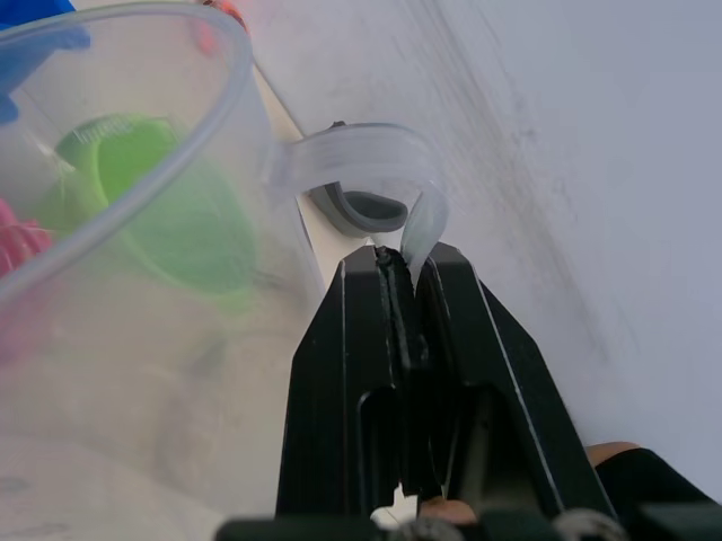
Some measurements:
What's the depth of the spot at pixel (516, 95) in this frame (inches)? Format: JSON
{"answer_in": 23.7}
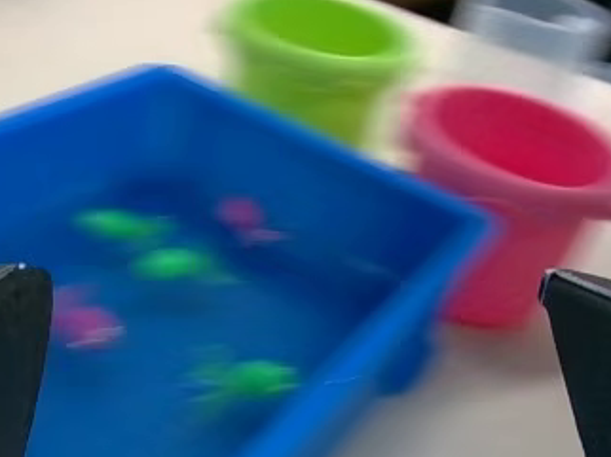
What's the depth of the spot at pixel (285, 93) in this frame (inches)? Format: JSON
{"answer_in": 16.6}
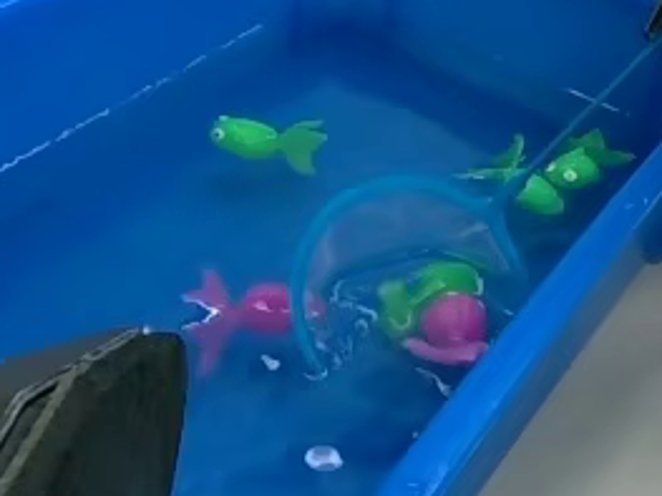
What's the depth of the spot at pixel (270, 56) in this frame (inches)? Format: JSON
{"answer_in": 16.1}
